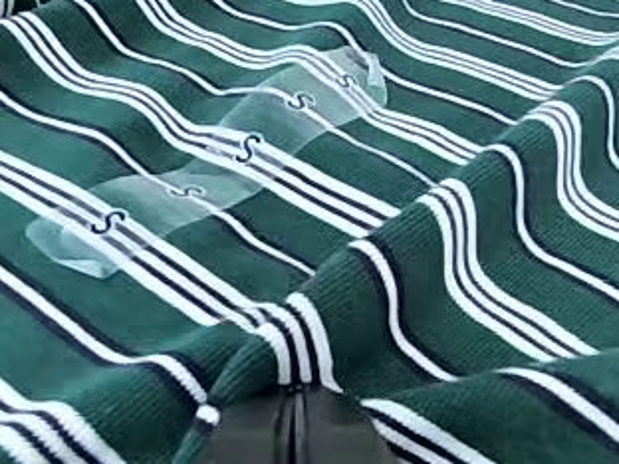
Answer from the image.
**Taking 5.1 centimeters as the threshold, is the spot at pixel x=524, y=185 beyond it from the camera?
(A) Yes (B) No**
A

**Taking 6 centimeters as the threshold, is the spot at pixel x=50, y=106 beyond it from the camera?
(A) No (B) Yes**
B

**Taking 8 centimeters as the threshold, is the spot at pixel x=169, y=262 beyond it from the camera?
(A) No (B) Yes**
B

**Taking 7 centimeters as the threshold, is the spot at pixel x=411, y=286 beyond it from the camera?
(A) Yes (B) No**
A

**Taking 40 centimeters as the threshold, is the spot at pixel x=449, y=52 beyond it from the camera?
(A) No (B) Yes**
A

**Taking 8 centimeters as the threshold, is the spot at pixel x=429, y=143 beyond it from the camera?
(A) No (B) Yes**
B

